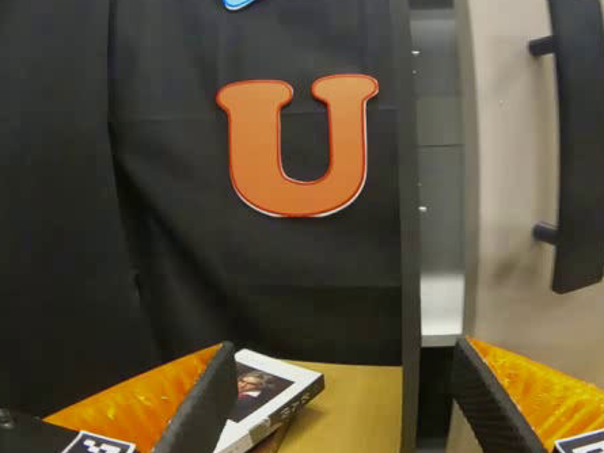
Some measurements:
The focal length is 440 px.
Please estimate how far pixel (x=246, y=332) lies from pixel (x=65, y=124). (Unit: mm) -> 617 mm
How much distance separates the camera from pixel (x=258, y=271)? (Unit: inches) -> 34.7 in
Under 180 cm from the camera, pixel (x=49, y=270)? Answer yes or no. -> yes
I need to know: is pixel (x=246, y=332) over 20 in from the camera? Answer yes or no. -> yes
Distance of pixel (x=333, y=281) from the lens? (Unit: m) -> 0.840 m
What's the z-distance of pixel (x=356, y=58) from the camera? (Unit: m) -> 0.731 m
